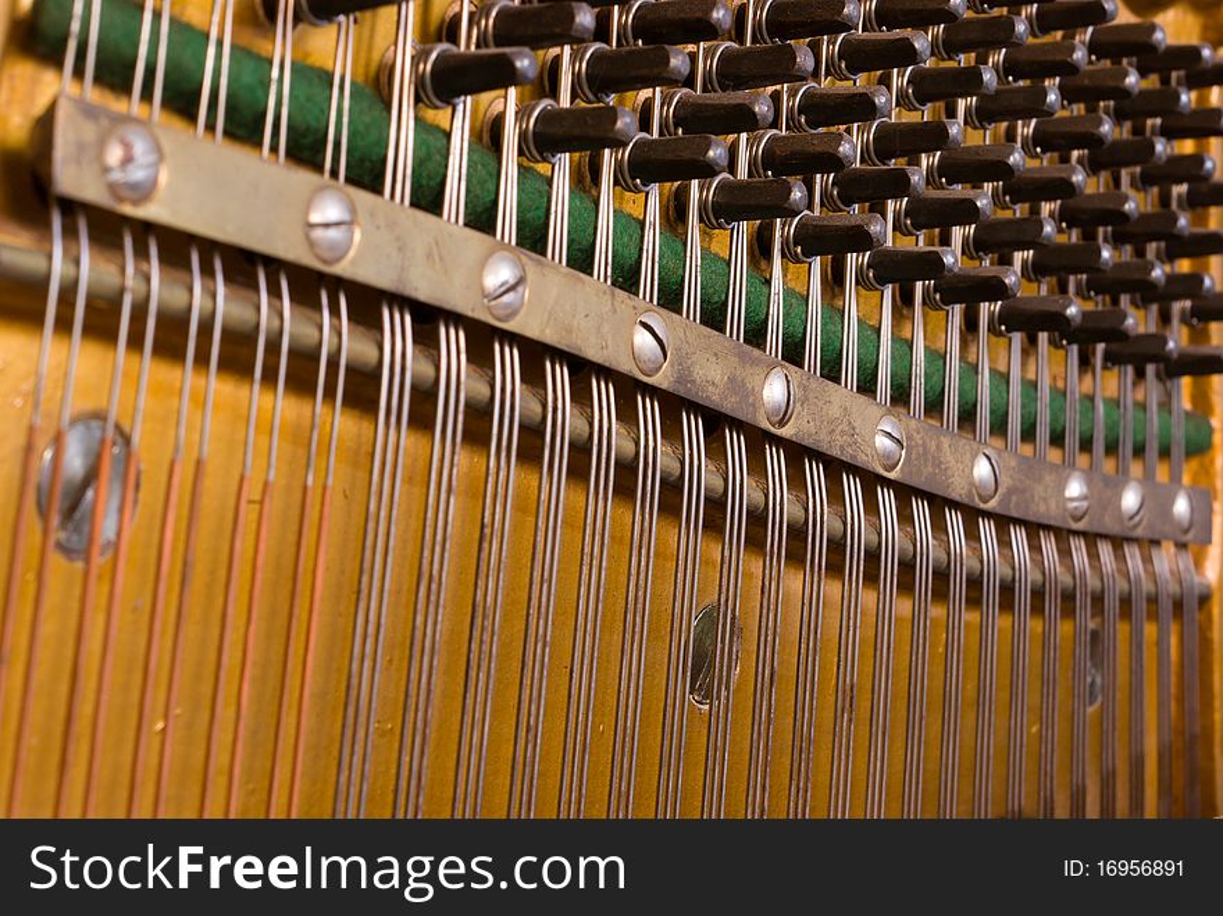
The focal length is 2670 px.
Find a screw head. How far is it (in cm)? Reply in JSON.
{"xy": [85, 485], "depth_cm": 48.3}
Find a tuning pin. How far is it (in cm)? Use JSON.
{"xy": [569, 129], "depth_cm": 55.4}
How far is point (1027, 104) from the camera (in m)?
0.669
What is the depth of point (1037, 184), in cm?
69.5
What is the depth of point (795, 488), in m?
0.634
